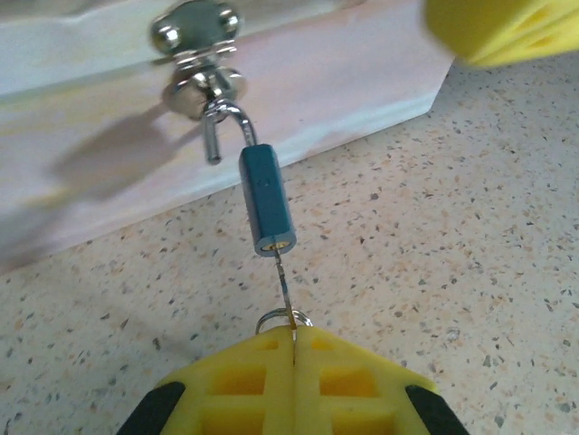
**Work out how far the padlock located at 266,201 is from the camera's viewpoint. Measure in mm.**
Around 85 millimetres.

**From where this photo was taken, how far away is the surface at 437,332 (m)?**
0.126 metres, roughly.

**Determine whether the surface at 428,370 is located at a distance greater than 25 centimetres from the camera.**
No

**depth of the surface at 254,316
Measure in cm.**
The surface at 254,316 sits about 12.7 centimetres away.

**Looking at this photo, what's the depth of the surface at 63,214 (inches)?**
Close to 4.8 inches.

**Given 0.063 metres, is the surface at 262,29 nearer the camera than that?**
No

